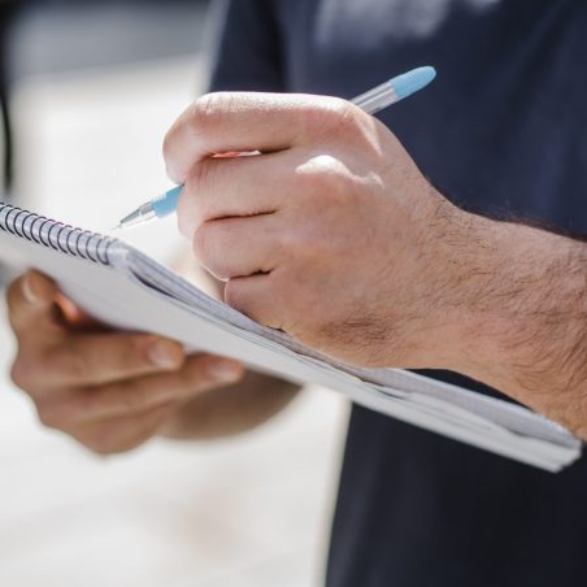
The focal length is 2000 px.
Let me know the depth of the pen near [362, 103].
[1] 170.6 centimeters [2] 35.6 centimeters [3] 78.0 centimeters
3
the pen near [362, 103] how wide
0.9 centimeters
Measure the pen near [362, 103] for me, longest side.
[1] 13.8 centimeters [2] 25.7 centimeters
1
